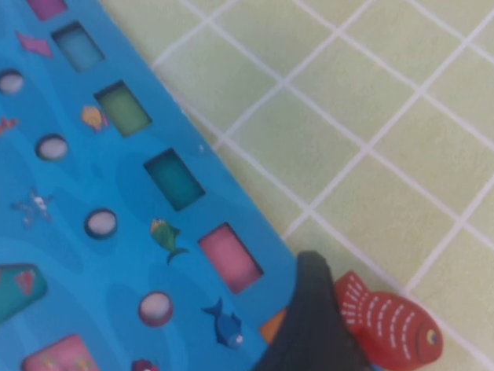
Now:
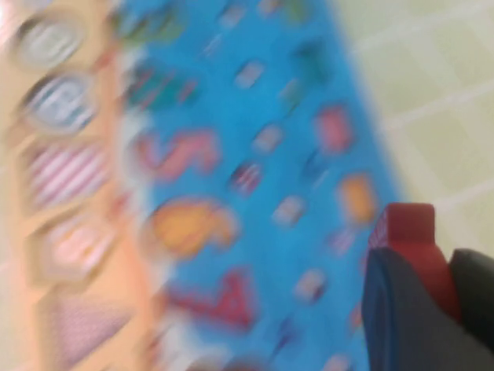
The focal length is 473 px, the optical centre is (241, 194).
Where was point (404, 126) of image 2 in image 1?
[318, 196]
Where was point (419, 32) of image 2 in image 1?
[288, 78]
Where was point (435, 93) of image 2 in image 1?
[333, 142]
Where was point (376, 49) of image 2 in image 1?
[250, 115]
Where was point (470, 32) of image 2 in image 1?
[341, 58]
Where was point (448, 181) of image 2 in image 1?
[391, 242]
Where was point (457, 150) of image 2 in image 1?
[384, 201]
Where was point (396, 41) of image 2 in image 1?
[267, 97]
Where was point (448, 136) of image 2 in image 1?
[368, 188]
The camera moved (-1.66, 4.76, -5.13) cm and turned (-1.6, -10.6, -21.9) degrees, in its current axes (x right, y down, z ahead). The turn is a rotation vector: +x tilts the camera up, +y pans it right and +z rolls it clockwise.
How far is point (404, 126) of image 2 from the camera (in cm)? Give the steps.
Match in image 1: (318, 196)
Lens distortion: small
Corrected for the turn = (318, 196) rotated by (1.6, 10.6, 21.9) degrees = (405, 230)
Parallax in y = 230 − 126 = 104 px
Pixels from centre = 230 − 194 = 36 px
Depth = (focal length × move down − pixels from centre × move ahead) ÷ parallax = (473 × 4.76 − 36 × (-5.13)) ÷ 104 = (2251.48 − (-184.68)) ÷ 104 = 2436.16 ÷ 104 = 23.4 cm
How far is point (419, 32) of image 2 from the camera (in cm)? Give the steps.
Match in image 1: (288, 78)
Lens distortion: small
Corrected for the turn = (288, 78) rotated by (1.6, 10.6, 21.9) degrees = (423, 103)
Parallax in y = 103 − 32 = 71 px
Pixels from centre = 103 − 194 = -91 px
Depth = (focal length × move down − pixels from centre × move ahead) ÷ parallax = (473 × 4.76 − (-91) × (-5.13)) ÷ 71 = (2251.48 − 466.83) ÷ 71 = 1784.65 ÷ 71 = 25.1 cm
